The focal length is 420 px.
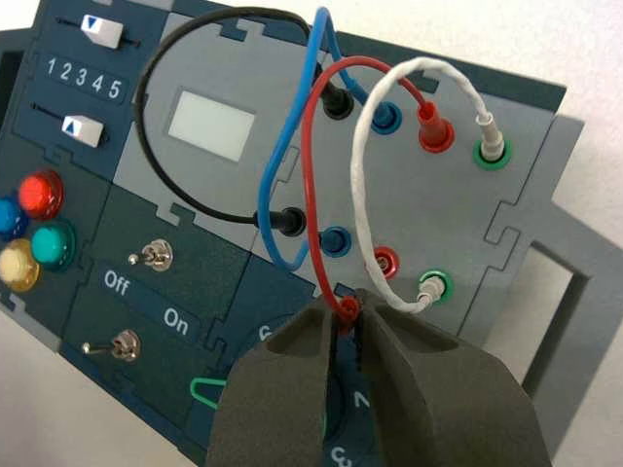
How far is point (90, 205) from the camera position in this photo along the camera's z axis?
0.790ft

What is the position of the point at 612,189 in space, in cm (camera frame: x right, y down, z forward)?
(15.8, -2.3, 21.3)

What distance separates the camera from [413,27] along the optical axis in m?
0.26

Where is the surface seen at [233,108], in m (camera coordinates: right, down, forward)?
(-0.039, -0.062, 0.206)

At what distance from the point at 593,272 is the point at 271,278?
12.9 cm

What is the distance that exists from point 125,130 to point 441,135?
173mm

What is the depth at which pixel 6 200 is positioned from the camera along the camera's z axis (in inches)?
10.25

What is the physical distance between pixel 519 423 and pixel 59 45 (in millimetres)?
306

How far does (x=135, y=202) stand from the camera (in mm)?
227

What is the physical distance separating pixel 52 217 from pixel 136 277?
7.5 centimetres

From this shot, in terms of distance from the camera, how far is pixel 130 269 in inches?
8.93

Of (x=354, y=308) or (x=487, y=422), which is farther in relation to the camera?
(x=354, y=308)

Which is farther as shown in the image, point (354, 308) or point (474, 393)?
point (354, 308)

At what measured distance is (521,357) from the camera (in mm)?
224

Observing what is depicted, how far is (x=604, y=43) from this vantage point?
0.22 meters

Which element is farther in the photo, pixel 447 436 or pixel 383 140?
pixel 383 140

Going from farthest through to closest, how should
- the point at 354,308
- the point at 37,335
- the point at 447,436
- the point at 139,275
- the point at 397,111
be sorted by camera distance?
the point at 37,335 > the point at 139,275 > the point at 397,111 > the point at 354,308 > the point at 447,436

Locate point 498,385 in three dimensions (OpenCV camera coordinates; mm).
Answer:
(34, 28, 74)

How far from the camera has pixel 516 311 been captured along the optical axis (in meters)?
0.22

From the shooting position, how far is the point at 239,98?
20.4cm

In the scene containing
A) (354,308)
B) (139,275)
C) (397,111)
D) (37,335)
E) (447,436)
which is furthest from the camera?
(37,335)

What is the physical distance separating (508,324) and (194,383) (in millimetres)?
167

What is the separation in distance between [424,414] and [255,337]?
133mm
